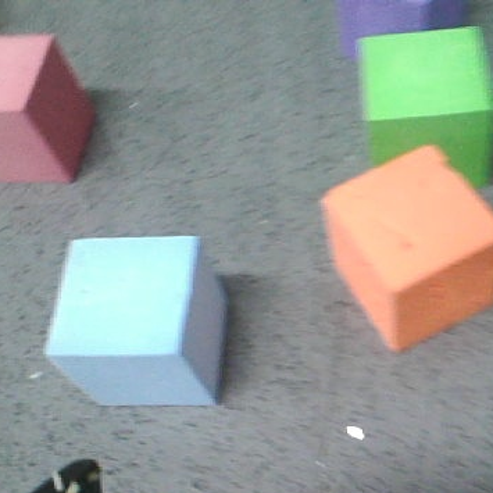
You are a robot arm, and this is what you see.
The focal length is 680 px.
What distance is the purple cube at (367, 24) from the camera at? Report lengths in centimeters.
41.0 centimeters

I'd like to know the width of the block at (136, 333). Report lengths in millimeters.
83 millimeters

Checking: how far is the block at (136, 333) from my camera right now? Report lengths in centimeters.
29.5 centimeters

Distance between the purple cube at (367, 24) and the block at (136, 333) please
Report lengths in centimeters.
24.0 centimeters

